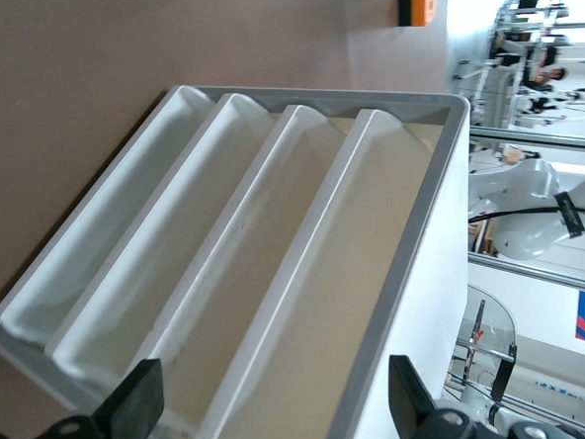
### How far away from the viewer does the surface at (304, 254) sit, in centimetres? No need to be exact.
26 cm.

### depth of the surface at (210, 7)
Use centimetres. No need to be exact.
42 cm.

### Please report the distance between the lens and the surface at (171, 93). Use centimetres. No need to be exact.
38 cm.

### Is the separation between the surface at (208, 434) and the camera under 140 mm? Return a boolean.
False

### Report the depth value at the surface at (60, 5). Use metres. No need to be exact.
0.30 m.

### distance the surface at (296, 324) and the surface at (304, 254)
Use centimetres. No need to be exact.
5 cm.

